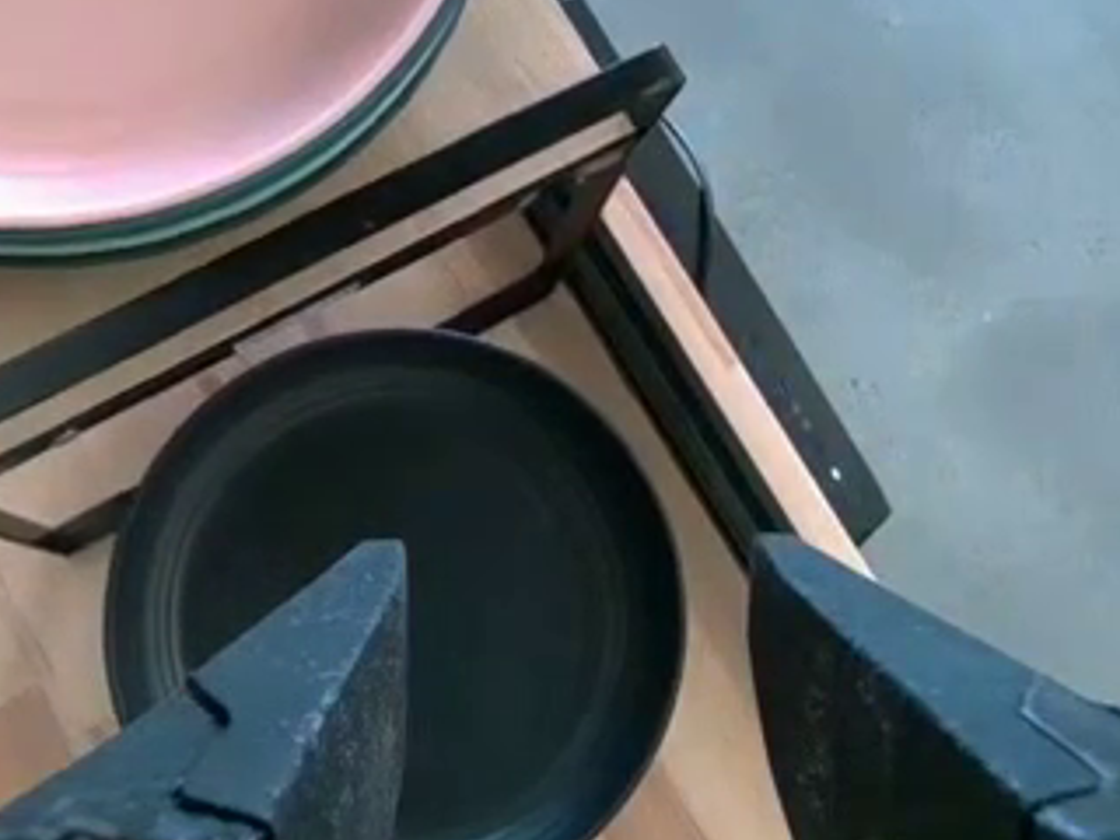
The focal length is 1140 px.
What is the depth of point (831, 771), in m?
0.086
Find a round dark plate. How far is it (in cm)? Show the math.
Position in the image: (393, 432)
Edge pixels: (181, 430), (641, 774)
Span in pixels = sqrt((641 - 181)**2 + (774 - 430)**2) = 574 px
Physical span ~ 19.6 cm
Distance from the camera = focal length * physical span / span in pixels = 1140 * 19.6 / 574 = 38.9 cm
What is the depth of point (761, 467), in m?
0.424
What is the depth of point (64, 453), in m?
0.404
